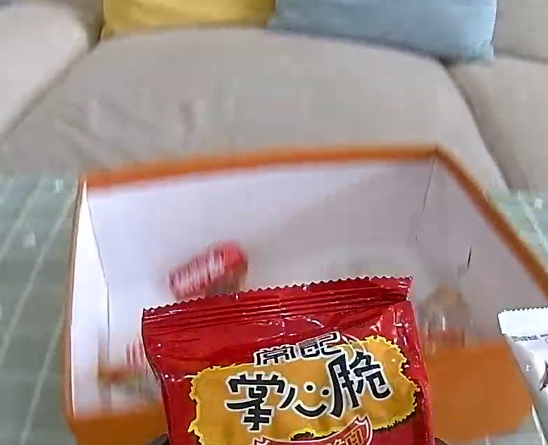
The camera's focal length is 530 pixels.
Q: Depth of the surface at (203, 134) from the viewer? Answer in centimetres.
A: Approx. 66.5 centimetres
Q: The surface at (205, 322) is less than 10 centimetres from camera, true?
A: No
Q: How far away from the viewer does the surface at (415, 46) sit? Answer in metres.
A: Approx. 0.951 metres
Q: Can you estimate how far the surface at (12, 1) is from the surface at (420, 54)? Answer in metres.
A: Approx. 0.964 metres
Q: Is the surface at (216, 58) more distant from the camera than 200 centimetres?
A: No
